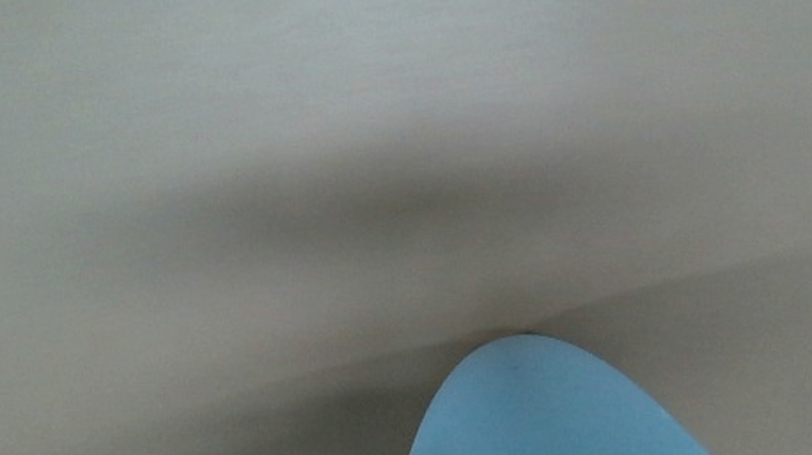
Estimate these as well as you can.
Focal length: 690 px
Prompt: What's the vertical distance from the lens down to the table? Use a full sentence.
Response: The lens's height over the table is 20.6 cm.

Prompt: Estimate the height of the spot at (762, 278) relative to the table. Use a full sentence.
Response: Measured up from the table, the spot at (762, 278) is at 0.0 cm.

